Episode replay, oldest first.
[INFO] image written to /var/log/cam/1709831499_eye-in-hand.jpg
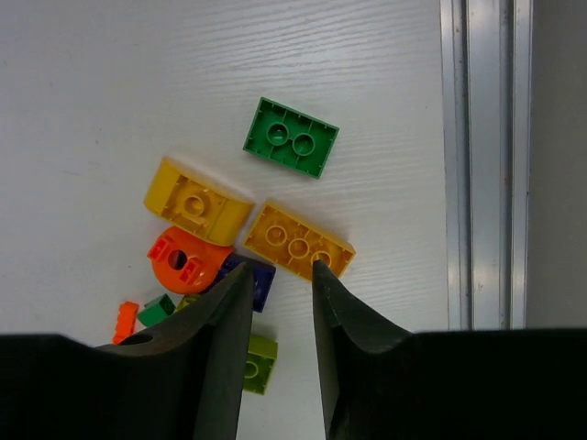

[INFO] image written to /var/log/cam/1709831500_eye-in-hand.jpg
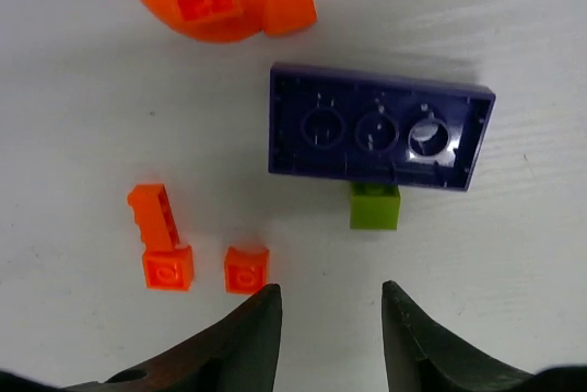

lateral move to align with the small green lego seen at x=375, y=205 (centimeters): 1.5 right
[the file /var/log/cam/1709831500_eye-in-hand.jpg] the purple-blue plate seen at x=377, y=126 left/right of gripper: right
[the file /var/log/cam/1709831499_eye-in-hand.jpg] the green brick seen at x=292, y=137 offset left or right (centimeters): 0.4 right
